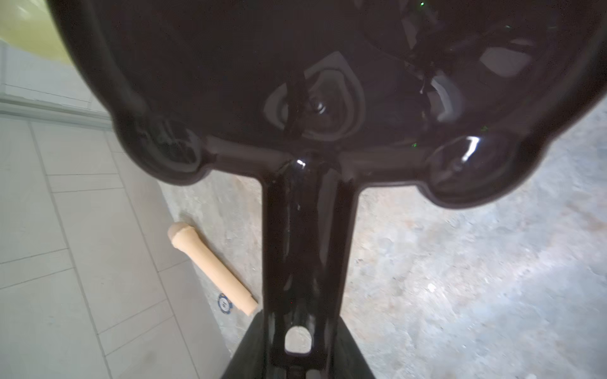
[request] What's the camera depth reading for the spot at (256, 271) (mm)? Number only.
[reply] 382
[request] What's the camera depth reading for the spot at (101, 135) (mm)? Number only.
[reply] 531
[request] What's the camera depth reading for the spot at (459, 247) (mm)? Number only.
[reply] 229
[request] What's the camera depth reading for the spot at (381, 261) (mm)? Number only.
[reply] 271
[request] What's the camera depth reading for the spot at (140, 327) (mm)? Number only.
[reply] 416
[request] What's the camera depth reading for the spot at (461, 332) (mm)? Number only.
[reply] 237
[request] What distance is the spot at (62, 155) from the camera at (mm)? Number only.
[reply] 455
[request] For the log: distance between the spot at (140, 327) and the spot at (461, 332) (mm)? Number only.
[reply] 530
